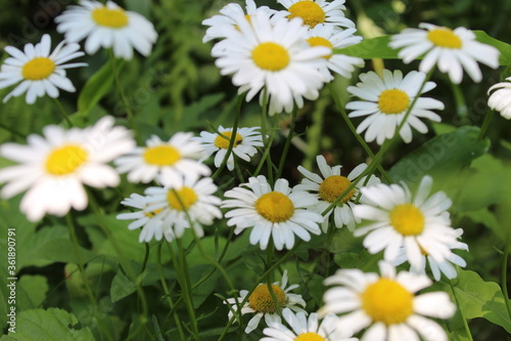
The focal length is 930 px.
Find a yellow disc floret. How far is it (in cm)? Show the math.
Pixel: (387, 302)
Edges: (362, 293), (412, 310)
Apparent size = sqrt((412 - 362)^2 + (310 - 293)^2) = 53 px
Actual size: about 1.6 cm
Depth = focal length * actual size / apparent size = 930 * 1.6 / 53 = 28.1 cm
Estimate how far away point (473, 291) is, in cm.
40.6
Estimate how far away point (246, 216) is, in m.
0.355
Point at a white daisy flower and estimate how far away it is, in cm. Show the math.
Pixel: (387, 304)
Edges: (325, 293), (451, 316)
Apparent size = sqrt((451 - 325)^2 + (316 - 293)^2) = 128 px
Actual size: about 4.0 cm
Depth = focal length * actual size / apparent size = 930 * 4.0 / 128 = 29.1 cm
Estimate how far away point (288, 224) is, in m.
0.355
